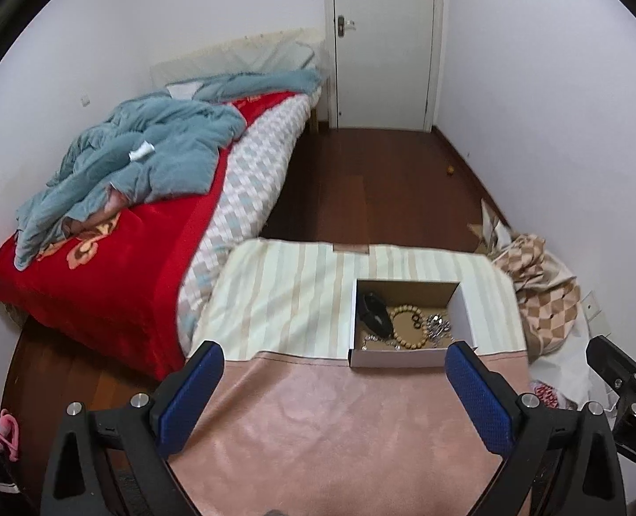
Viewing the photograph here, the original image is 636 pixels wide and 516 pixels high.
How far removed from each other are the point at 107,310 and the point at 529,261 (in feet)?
3.753

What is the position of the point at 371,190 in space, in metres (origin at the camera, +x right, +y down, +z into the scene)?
(0.302, -0.389, 1.491)

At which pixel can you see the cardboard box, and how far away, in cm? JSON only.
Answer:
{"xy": [402, 357], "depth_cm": 34.0}

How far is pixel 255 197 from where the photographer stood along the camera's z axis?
70.1cm

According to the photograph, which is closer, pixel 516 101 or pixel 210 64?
pixel 516 101

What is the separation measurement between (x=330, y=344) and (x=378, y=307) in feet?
0.324

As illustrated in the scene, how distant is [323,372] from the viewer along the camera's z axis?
1.245 ft

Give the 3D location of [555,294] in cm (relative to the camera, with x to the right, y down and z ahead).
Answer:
(76.5, 11.4, 62.1)

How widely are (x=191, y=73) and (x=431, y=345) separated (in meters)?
2.502

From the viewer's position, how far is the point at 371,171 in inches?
64.58

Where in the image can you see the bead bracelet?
(409,329)

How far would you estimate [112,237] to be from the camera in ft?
1.844

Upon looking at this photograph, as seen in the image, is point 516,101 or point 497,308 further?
point 516,101

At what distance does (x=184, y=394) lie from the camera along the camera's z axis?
0.076 metres

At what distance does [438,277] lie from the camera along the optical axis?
484mm

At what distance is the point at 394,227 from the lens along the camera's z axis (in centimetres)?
126.0

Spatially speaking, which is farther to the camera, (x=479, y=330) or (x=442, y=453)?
(x=479, y=330)

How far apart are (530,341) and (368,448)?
599 mm

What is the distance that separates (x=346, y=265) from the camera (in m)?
0.513
